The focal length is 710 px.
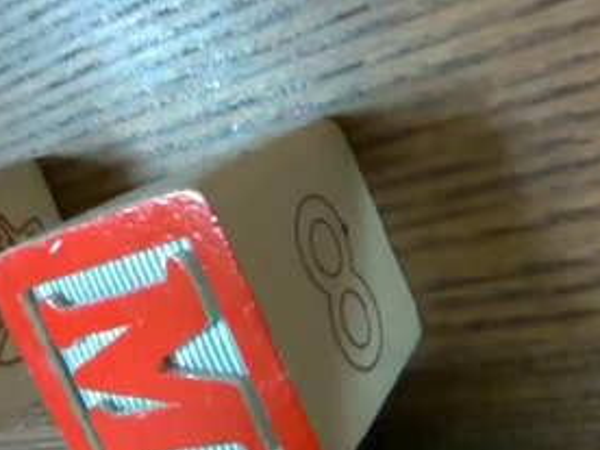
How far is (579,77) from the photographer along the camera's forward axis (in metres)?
0.071

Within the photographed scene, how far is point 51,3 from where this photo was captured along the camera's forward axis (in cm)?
9.6

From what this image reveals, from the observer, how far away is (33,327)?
0.072 m

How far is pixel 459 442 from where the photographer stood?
9.2cm

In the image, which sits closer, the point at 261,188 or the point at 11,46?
the point at 261,188

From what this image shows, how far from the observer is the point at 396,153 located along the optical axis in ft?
0.269

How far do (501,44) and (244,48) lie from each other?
31 mm

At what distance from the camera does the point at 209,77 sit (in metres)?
0.089

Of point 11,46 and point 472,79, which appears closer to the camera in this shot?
point 472,79

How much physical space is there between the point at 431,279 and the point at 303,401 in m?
0.029

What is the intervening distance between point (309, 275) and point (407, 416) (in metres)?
0.034

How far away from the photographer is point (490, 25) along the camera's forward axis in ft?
0.239

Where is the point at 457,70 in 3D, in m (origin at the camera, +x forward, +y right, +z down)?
(0.076, 0.017, -0.017)

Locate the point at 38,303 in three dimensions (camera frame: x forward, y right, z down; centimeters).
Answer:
(7.0, -2.5, 0.7)

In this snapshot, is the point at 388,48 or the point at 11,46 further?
the point at 11,46

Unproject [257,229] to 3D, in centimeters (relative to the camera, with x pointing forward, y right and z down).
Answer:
(6.4, -0.4, 0.0)

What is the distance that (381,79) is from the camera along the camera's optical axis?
8.0 cm

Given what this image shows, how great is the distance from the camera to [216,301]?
0.062 m

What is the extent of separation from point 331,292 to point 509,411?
0.032 metres

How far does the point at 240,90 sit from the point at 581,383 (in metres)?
0.054
